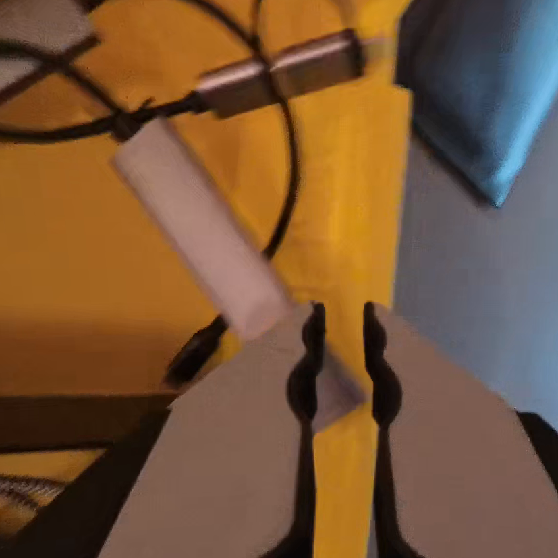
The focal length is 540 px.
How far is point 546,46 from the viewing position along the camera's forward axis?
1.071 ft

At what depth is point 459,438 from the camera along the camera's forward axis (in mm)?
83

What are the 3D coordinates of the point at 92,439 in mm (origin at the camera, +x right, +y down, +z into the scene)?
(-59, 54, 180)

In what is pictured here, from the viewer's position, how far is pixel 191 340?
23.9 cm

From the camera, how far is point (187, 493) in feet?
0.252

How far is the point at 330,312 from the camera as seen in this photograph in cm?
18.4

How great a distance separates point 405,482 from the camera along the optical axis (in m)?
0.075

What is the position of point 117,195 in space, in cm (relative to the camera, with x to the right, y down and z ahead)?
(-6.1, -3.0, 23.3)

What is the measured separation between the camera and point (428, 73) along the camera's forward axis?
0.293 meters

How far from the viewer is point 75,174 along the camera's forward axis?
0.747 ft

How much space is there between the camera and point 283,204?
0.207 m

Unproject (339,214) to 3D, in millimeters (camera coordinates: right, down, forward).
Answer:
(22, -20, 186)
